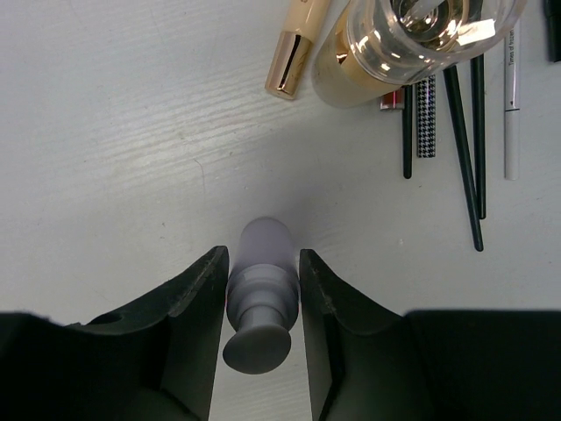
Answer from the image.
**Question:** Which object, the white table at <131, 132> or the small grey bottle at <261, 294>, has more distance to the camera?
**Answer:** the white table

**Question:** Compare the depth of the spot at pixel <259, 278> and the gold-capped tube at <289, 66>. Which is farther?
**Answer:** the gold-capped tube at <289, 66>

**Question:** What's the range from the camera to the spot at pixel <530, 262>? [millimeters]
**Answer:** 213 millimetres

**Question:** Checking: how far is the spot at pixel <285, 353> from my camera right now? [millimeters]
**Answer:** 110 millimetres

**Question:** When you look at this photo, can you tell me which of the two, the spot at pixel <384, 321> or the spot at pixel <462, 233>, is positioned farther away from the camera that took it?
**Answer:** the spot at pixel <462, 233>

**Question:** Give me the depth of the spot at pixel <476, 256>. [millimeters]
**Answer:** 211 millimetres

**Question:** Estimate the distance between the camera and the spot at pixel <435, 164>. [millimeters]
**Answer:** 199 millimetres

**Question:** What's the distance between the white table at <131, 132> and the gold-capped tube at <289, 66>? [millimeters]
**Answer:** 94 millimetres

